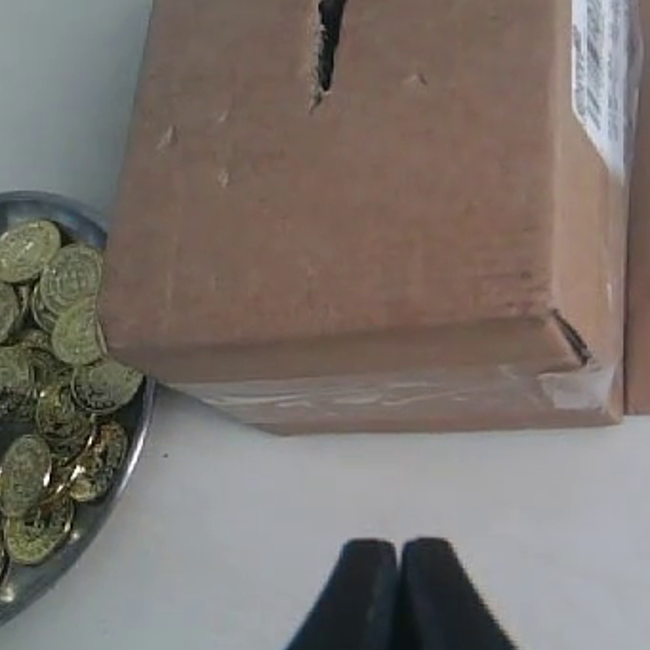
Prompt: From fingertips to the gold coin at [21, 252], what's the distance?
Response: The gap is 35.9 cm.

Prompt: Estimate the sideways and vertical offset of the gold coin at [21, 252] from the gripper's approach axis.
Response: Go 16.4 cm left and 3.7 cm down.

